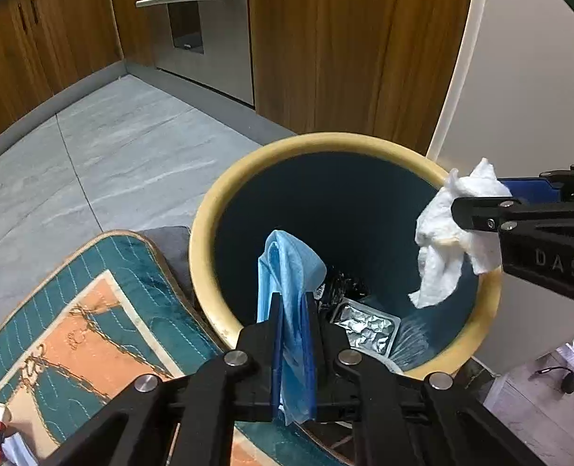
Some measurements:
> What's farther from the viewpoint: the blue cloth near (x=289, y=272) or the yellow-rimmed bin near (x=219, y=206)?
The yellow-rimmed bin
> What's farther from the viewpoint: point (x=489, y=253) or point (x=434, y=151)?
Point (x=434, y=151)
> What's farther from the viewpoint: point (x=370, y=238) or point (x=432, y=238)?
Point (x=370, y=238)
